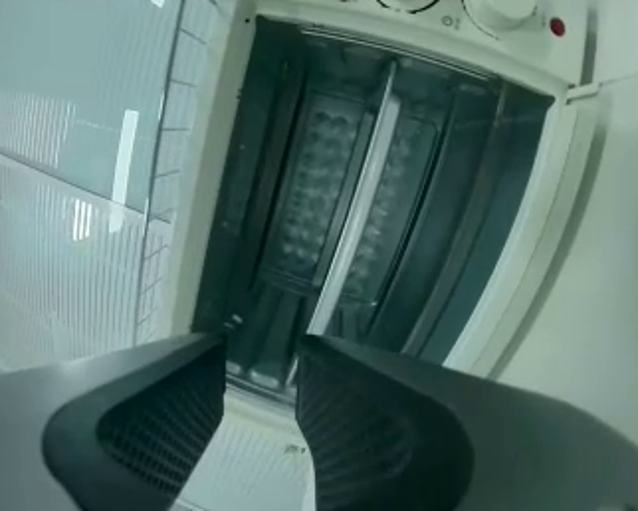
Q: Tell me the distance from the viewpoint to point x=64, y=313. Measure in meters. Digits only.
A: 0.714
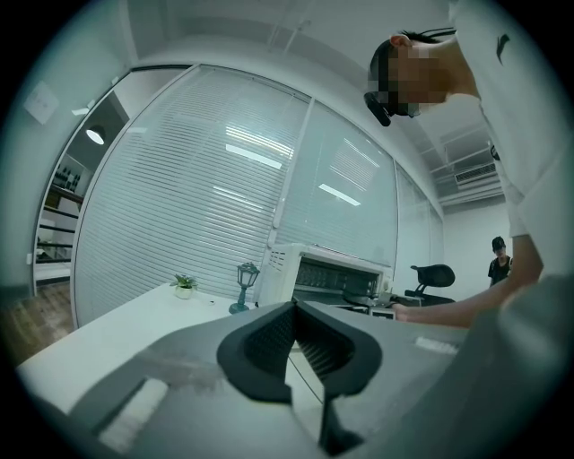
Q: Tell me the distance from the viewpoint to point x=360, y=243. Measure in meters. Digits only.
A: 0.818
